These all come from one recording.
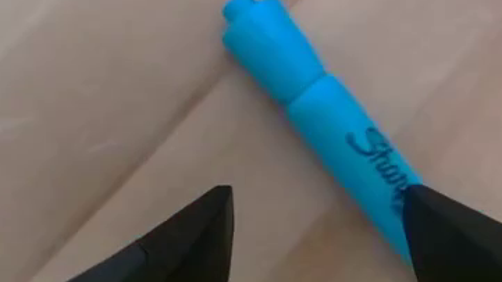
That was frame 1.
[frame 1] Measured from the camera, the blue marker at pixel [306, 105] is 11.1 cm away.
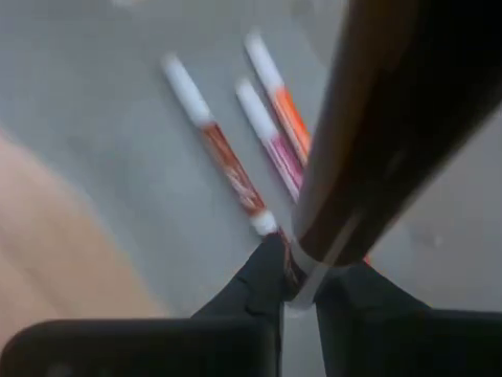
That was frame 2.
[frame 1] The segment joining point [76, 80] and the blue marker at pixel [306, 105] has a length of 6.1 cm.
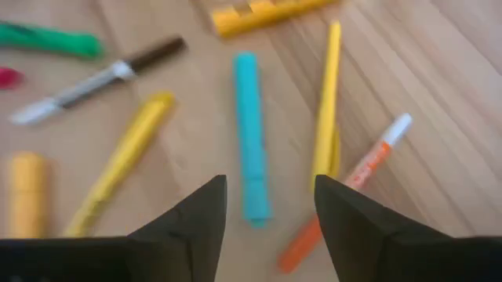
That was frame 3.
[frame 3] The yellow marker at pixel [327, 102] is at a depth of 18.3 cm.
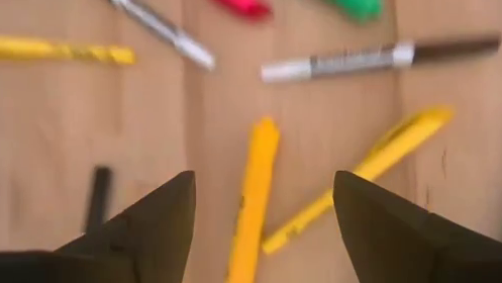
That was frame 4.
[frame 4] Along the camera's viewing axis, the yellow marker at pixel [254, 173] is 19.7 cm out.
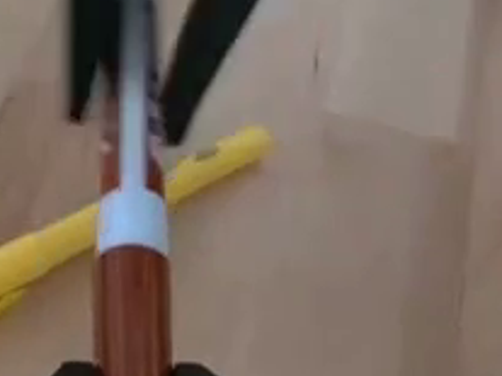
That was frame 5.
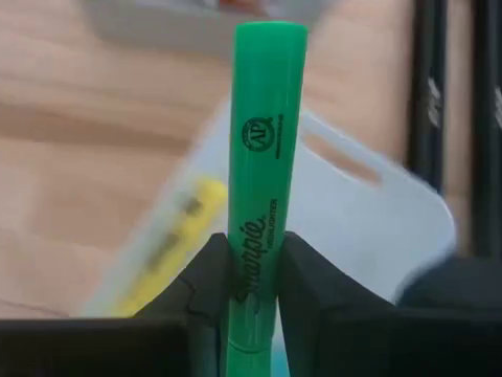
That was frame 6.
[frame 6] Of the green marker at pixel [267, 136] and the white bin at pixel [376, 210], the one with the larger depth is the white bin.
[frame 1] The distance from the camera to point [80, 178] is 12.3 cm.
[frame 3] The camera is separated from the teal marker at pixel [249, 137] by 17.0 cm.
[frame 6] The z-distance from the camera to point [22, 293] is 21.4 cm.
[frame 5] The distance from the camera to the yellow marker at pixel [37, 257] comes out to 19.8 cm.
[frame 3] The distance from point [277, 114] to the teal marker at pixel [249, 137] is 3.3 cm.
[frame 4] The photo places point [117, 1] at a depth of 21.4 cm.
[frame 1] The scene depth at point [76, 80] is 12.1 cm.
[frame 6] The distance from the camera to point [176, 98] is 26.3 cm.
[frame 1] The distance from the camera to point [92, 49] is 12.1 cm.
